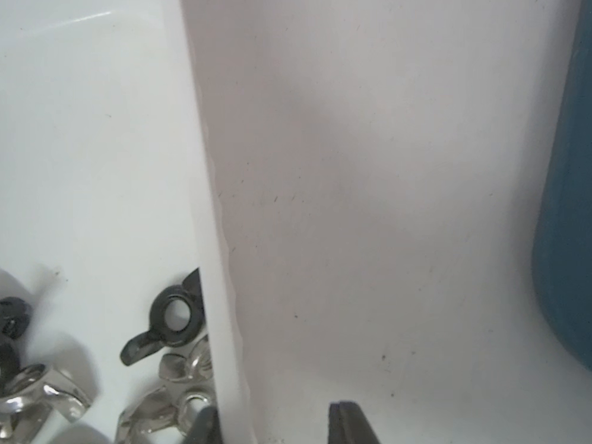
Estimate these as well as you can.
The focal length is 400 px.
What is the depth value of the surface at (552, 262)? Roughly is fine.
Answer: 16 cm
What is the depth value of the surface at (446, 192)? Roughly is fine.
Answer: 16 cm
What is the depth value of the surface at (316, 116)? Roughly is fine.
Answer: 16 cm
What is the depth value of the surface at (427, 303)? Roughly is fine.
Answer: 16 cm
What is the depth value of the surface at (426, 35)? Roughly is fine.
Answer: 17 cm
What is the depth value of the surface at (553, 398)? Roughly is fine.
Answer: 15 cm
